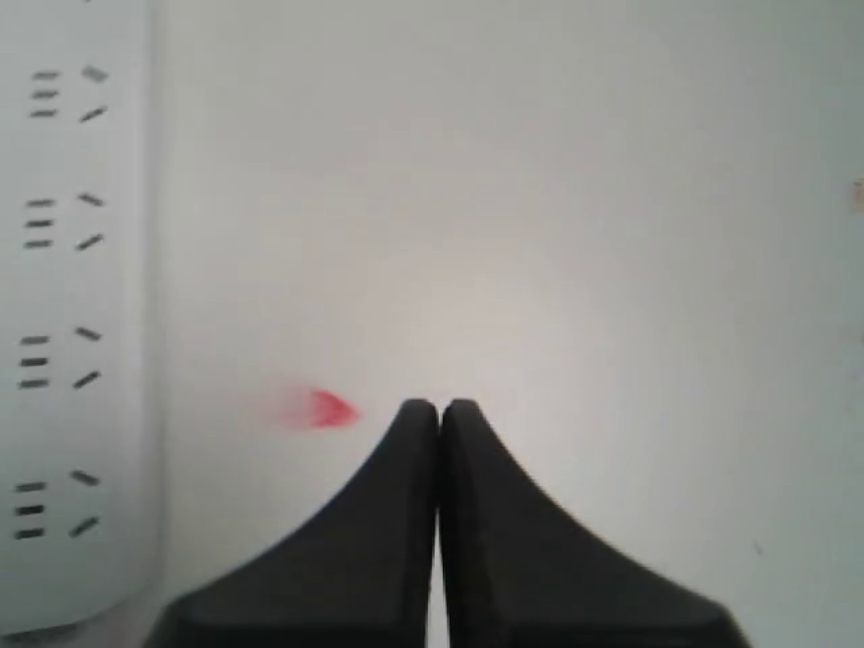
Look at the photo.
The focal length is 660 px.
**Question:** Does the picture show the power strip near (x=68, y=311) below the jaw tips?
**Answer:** No.

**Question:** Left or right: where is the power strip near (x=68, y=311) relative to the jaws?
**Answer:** From the hand's current position, the power strip near (x=68, y=311) is to the left.

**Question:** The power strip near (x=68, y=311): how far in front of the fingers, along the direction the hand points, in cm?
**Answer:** The approach-axis offset between the TCP and the power strip near (x=68, y=311) is 9.2 cm.

